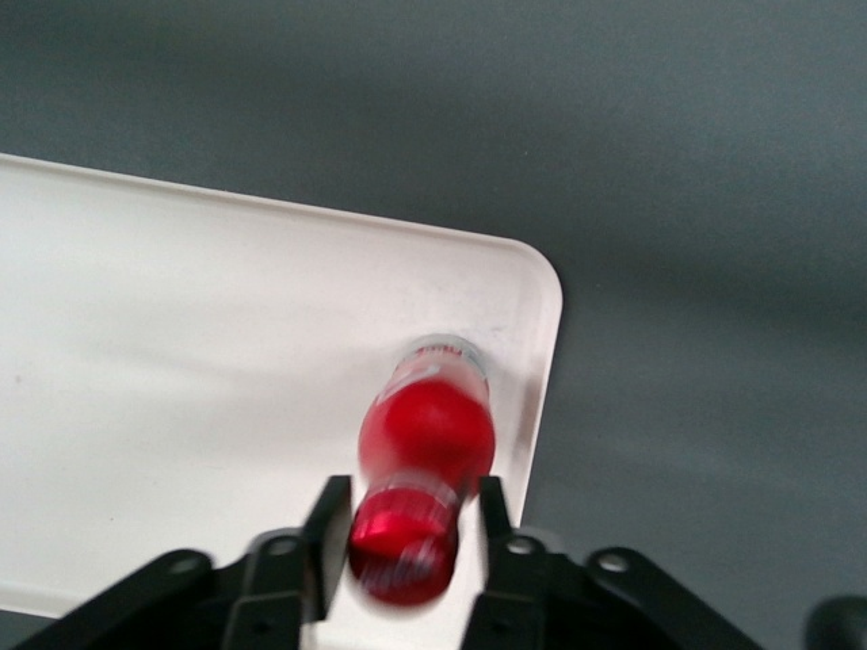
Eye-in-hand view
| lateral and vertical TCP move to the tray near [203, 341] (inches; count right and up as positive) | [-5.2, 0.9] |
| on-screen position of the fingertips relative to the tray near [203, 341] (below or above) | below |
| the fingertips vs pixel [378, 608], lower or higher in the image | higher |
